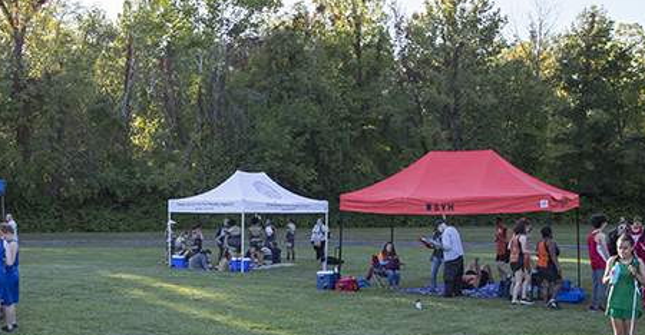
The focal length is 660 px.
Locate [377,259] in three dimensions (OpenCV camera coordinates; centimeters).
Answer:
(118, 204, 1475)

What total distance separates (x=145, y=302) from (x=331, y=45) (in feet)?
113

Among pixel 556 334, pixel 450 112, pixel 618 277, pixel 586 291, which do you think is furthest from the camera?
pixel 450 112

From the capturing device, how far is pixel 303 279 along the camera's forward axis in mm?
16056

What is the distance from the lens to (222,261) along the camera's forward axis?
18044mm

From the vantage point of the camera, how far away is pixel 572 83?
4506cm

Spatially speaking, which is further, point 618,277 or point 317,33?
point 317,33

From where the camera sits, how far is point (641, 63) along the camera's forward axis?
1969 inches

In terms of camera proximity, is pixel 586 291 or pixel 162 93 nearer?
pixel 586 291

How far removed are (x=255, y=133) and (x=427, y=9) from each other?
15535mm

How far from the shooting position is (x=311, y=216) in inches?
1509

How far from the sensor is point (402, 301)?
502 inches

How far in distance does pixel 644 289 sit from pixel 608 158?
112 feet

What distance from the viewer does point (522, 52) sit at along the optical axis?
49.9 meters

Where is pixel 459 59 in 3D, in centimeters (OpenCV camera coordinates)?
(858, -689, 4323)

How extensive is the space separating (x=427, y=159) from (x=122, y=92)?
93.5ft

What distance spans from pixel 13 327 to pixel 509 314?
7.95m

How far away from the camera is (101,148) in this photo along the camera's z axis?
3694cm

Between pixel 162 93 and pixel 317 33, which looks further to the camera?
pixel 317 33

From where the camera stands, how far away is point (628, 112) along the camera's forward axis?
4798cm

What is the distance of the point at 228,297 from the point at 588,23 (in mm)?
40493

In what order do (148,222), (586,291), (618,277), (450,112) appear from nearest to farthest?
(618,277)
(586,291)
(148,222)
(450,112)

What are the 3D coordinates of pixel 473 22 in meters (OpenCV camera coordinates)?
(9.69, -9.46, 44.30)
